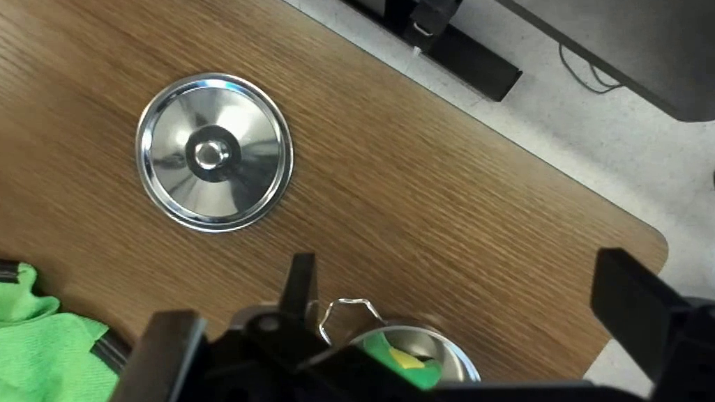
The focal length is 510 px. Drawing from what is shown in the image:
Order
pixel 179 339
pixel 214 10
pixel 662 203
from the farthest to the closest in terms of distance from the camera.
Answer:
pixel 662 203 > pixel 214 10 > pixel 179 339

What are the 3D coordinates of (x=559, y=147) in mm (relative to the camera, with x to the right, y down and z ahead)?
(397, -105, 995)

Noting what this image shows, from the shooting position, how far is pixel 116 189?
33.3 centimetres

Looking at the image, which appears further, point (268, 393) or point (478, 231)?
point (478, 231)

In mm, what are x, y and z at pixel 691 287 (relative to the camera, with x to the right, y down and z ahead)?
(668, 173, 1000)

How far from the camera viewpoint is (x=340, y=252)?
327mm

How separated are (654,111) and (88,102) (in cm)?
98.4

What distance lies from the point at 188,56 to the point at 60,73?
3.23 inches

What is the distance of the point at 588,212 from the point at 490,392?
255mm

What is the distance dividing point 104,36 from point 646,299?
32.6 centimetres

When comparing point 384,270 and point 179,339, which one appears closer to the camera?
point 179,339

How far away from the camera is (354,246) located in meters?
0.326

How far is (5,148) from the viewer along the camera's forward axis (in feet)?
1.098

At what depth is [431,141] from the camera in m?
0.315

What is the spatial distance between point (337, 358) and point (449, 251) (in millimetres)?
237

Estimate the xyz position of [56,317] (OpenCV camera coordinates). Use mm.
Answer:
(-194, 75, 334)

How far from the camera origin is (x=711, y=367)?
85mm

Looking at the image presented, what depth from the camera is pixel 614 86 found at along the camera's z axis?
3.168 ft

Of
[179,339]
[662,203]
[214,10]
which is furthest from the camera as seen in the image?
[662,203]

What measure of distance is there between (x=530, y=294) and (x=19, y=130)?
341mm

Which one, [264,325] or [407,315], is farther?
[407,315]

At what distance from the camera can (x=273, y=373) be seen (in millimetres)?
102

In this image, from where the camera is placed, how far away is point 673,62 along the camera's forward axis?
1.073 ft
